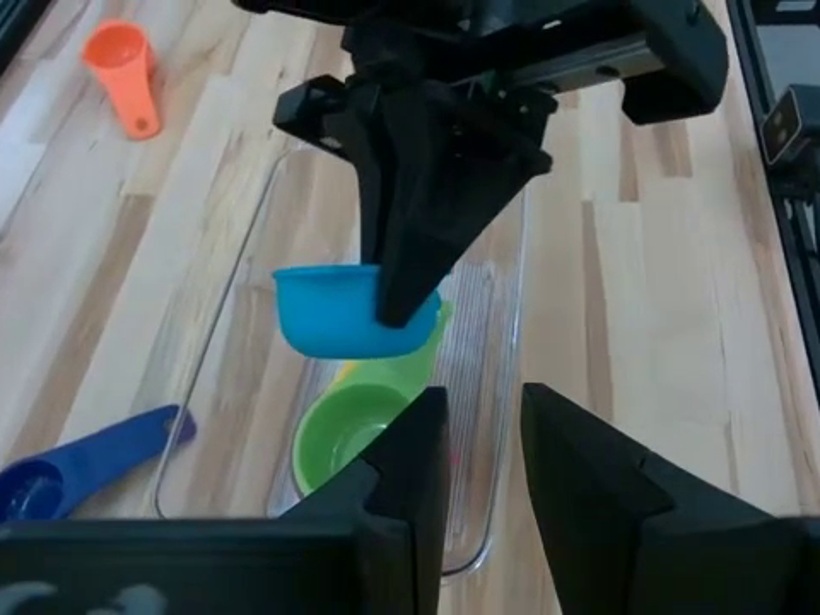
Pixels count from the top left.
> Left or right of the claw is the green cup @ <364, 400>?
left
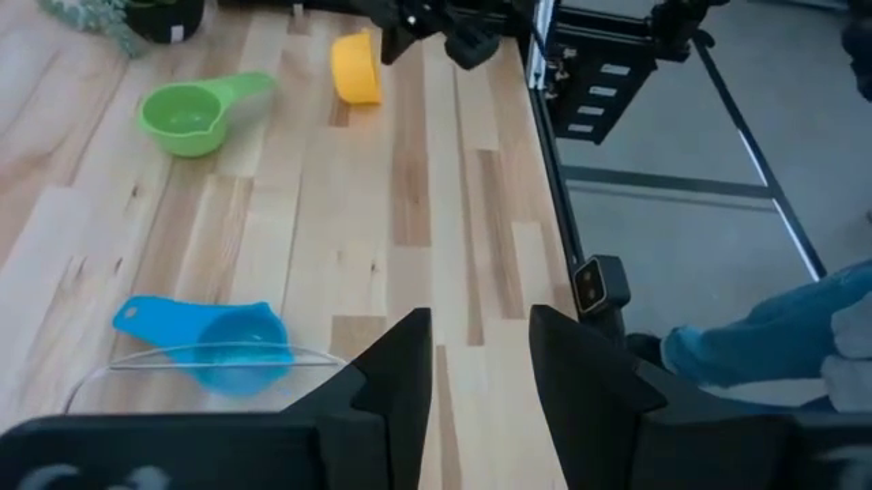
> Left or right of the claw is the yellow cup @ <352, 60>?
left
